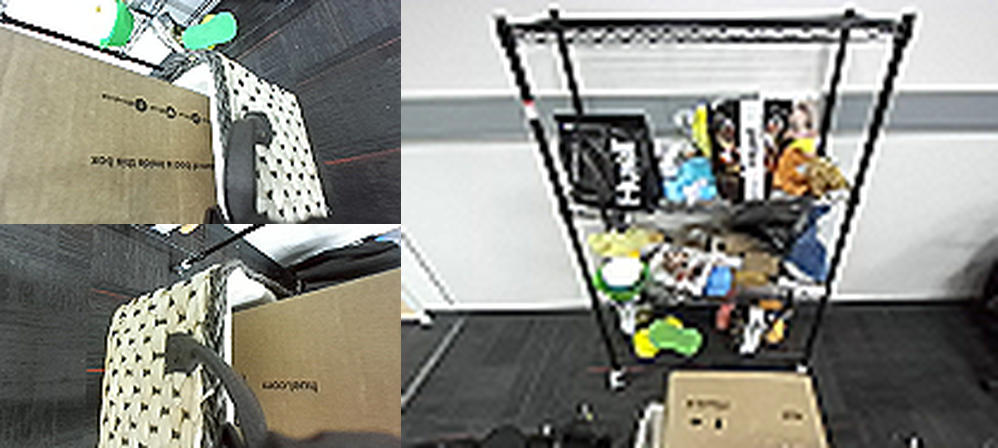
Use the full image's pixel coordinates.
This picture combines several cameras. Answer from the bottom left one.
**Question:** What is the depth value of the surface at <103, 234>? Measure in inches. Answer in a sentence.
**Answer:** It's about 30.2 inches away.

